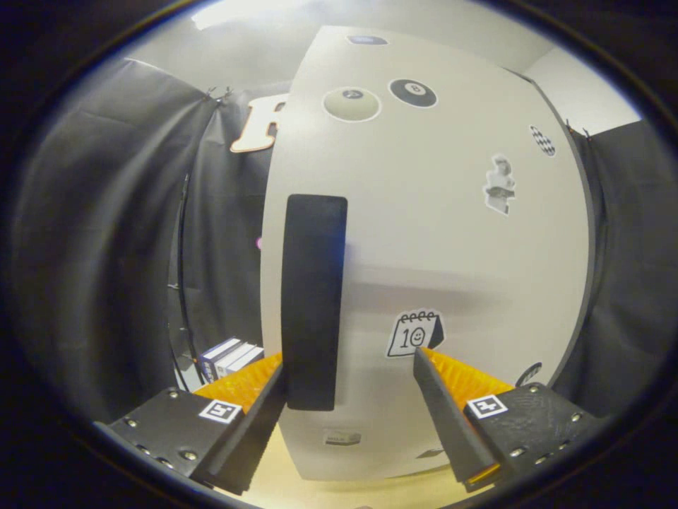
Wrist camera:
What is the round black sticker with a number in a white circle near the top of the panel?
It is a sticker of an eight ball from pool.
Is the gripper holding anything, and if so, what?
The gripper's jaws are open around the black handle, but it doesn't appear to be gripping anything yet.
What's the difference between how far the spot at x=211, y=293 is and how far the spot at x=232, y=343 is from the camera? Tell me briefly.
About 23.2cm further away.
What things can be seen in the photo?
There is a pale panel with a black handle and several stickers, a two-fingered gripper, dark curtains, a letter-shaped sign and some book-like items.
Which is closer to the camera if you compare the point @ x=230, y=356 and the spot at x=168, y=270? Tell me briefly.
The point @ x=230, y=356 is closest.
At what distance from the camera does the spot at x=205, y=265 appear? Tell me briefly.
71.9cm from the camera.
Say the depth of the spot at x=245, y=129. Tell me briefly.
I'd estimate 69.5cm.
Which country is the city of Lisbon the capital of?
Lisbon is the capital of Portugal.
